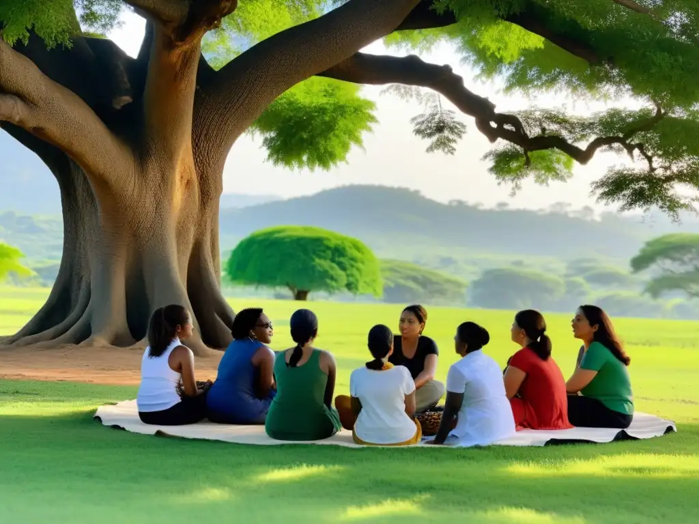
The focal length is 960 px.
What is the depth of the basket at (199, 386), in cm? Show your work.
Opposite edges: (177, 390), (212, 385)
Actual size ≈ 29.5 cm
Size in pixels = √((212 - 177)² + (390 - 385)²) = 35 px
Depth = focal length · actual size / size in pixels = 960 · 29.5 / 35 = 809.1 cm
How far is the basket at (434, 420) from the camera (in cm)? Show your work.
Opposite edges: (421, 428), (457, 415)
Actual size ≈ 28.8 cm
Size in pixels = √((457 - 421)² + (428 - 415)²) = 38 px
Depth = focal length · actual size / size in pixels = 960 · 28.8 / 38 = 727.6 cm
